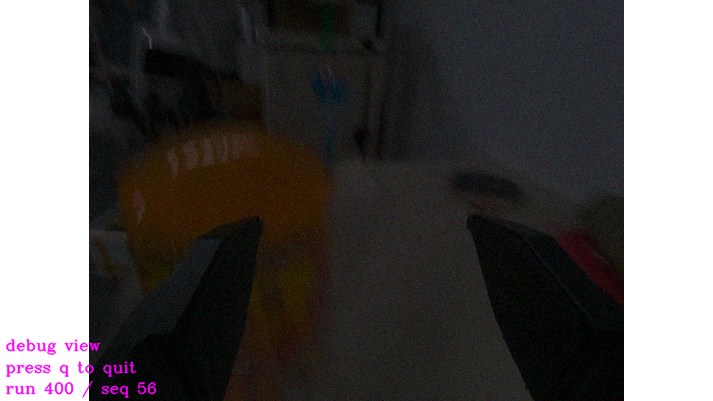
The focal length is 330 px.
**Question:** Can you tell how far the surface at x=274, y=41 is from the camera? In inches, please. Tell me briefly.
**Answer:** Close to 35.6 in.

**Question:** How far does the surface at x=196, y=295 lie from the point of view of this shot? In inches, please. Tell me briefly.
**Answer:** Approximately 2.4 in.

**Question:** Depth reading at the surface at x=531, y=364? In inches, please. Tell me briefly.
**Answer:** Its depth is about 2.8 in.

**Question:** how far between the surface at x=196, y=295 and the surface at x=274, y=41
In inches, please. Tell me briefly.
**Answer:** Straight line: 38.4 in.

